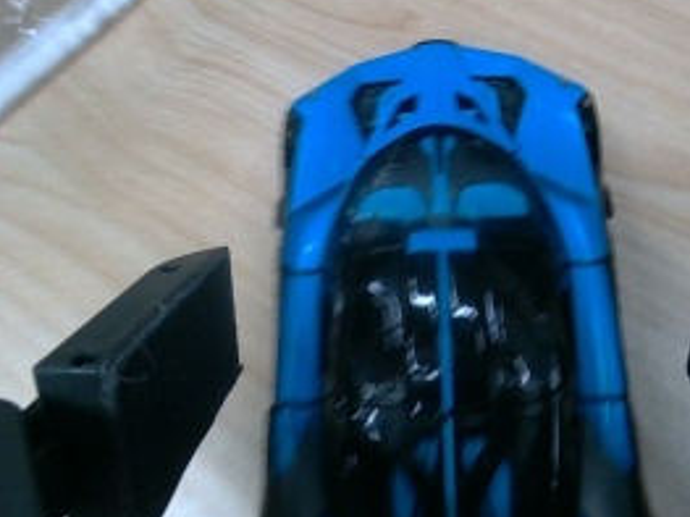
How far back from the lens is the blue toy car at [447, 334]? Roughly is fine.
Approximately 3 in.
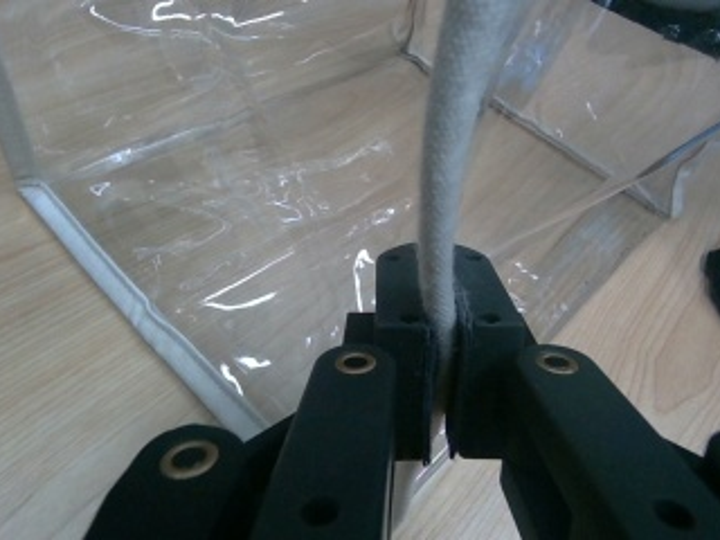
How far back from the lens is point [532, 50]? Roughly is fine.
Approximately 14 in.
